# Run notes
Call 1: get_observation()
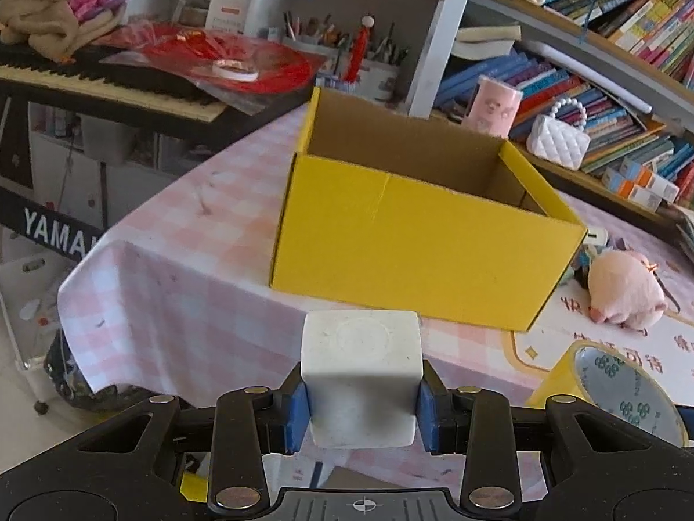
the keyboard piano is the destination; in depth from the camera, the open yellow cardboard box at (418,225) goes farther
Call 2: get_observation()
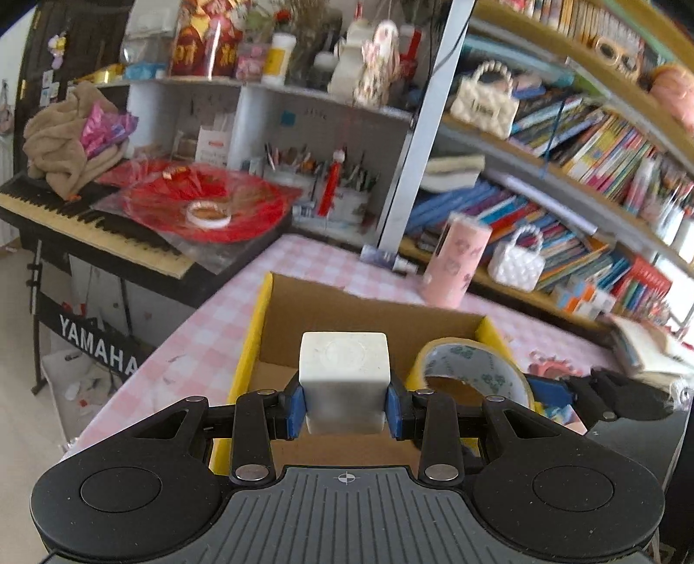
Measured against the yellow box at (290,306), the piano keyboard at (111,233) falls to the left in the image.
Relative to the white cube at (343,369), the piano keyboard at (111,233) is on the left in the image.
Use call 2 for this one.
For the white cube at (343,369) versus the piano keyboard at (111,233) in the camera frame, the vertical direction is down.
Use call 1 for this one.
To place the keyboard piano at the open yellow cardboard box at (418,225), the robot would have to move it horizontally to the right in the image.
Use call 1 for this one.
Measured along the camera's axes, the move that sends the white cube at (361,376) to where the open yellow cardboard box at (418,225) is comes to 0.04 metres to the right, 0.06 metres up and 0.20 metres forward.
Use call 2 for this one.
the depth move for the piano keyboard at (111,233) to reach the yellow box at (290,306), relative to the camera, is closer
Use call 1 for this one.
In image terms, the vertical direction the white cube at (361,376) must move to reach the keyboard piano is up.
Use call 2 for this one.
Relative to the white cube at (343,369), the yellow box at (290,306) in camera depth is farther.
